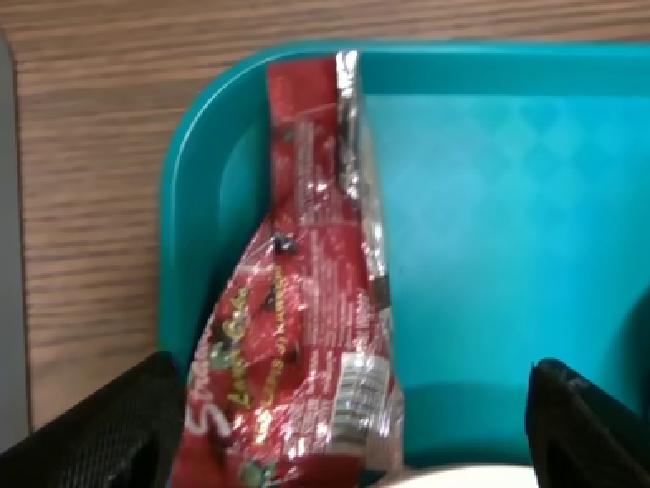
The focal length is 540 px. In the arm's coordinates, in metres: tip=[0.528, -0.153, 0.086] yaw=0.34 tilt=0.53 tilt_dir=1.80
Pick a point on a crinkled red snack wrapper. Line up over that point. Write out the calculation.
Crinkled red snack wrapper: at (300, 325)
Spot straight below the gripper: (339, 319)
Offset right in the image ~ -0.012 m
Offset up in the image ~ -0.002 m
Image right, in the arm's axes = (cos(yaw), sin(yaw)) = (cos(0.34), sin(0.34)) = (0.943, 0.333)
Image up, in the arm's axes = (-sin(yaw), cos(yaw)) = (-0.333, 0.943)
Move = offset right * image right + offset up * image up = -0.012 * (0.943, 0.333) + (-0.002) * (-0.333, 0.943) = (-0.011, -0.006) m
New position = tip + move = (0.528, -0.153) + (-0.011, -0.006) = (0.517, -0.159) m
Distance to move = sqrt((-0.011)**2 + (-0.006)**2) = 0.013 m
Already lined up (within 0.02 m)? 0.013 < 0.02, so yes
